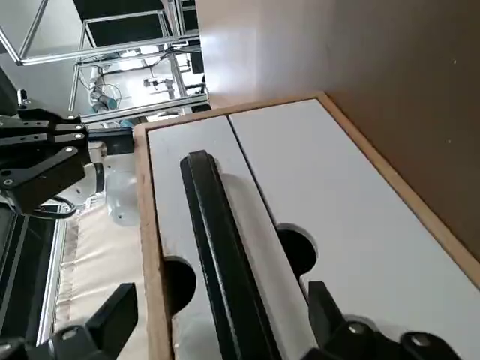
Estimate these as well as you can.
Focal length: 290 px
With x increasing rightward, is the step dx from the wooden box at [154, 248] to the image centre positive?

yes

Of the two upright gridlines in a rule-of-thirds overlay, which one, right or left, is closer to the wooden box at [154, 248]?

left

